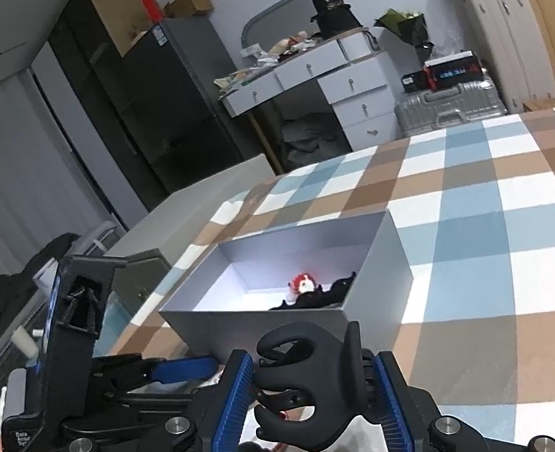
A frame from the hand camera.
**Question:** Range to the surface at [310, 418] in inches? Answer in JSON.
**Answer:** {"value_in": 3.8}

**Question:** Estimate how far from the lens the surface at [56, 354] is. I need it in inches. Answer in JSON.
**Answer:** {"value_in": 5.1}

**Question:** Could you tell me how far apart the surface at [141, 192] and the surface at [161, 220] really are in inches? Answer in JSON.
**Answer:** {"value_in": 92.5}

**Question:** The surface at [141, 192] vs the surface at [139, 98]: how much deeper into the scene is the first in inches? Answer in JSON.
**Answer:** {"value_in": 25.9}

